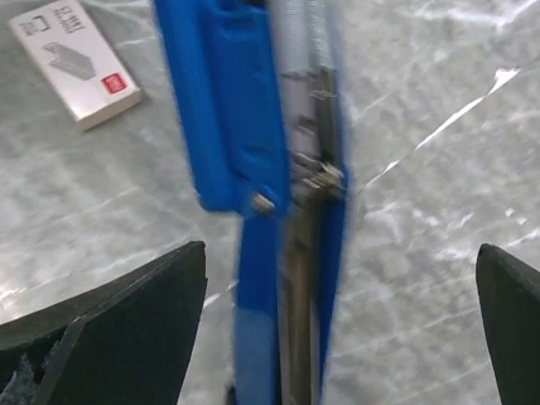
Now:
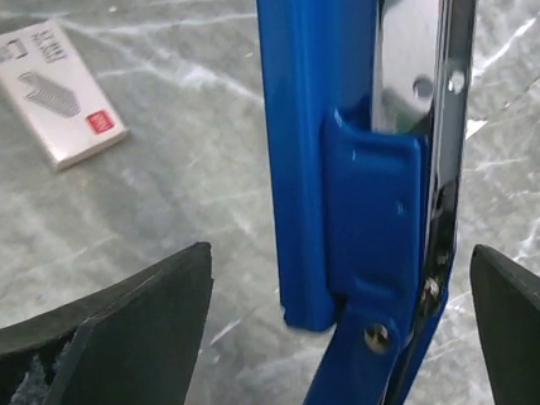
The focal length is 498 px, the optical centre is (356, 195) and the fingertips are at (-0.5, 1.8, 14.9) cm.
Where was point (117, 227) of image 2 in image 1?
[138, 180]
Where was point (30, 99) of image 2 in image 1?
[53, 65]
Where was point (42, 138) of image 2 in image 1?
[65, 100]
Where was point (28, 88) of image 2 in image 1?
[51, 56]
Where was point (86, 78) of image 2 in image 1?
[101, 45]
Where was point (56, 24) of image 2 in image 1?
[74, 0]
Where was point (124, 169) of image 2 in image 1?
[143, 128]
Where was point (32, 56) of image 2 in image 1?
[54, 28]
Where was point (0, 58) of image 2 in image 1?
[27, 32]
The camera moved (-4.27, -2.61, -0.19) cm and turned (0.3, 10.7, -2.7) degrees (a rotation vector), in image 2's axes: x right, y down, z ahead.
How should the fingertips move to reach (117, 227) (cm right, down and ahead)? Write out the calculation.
Match in image 1: (138, 180)
Lens distortion: small
Without the rotation = (138, 180) rotated by (-0.3, -10.7, 2.7) degrees = (17, 167)
Shift in x = 17 − 117 = -100 px
Pixels from centre = 17 − 356 = -339 px
Depth = (focal length × move right − pixels from centre × move ahead) / shift = (498 × (-4.27) − (-339) × (-0.19)) / (-100) = (-2126.46 − 64.41) / (-100) = -2190.87 / (-100) = 21.9 cm
Right of the camera = (x − centre x) × depth / focal length = (117 − 356) × 21.9 / 498 = -10.5 cm
Down from the camera = (y − centre y) × depth / focal length = (227 − 195) × 21.9 / 498 = 1.4 cm
From the fingertips = (right, down, depth) − fingertips = (-10.5, 1.4, 21.9) − (-0.5, 1.8, 14.9) = (-10.0, -0.4, 7.0) cm
Is that point where the fingertips would close? no
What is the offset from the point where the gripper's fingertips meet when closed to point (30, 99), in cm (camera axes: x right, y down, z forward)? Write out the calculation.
Match in image 1: (53, 65)
Lens distortion: small
Without the rotation = (53, 65) rotated by (-0.3, -10.7, 2.7) degrees = (-84, 30)
Shift in x = -84 − 30 = -114 px
Pixels from centre = -84 − 356 = -440 px
Depth = (focal length × move right − pixels from centre × move ahead) / shift = (498 × (-4.27) − (-440) × (-0.19)) / (-114) = (-2126.46 − 83.6) / (-114) = -2210.06 / (-114) = 19.4 cm
Right of the camera = (x − centre x) × depth / focal length = (30 − 356) × 19.4 / 498 = -12.7 cm
Down from the camera = (y − centre y) × depth / focal length = (99 − 195) × 19.4 / 498 = -3.7 cm
From the fingertips = (right, down, depth) − fingertips = (-12.7, -3.7, 19.4) − (-0.5, 1.8, 14.9) = (-12.2, -5.5, 4.5) cm
Is that point where the fingertips would close? no
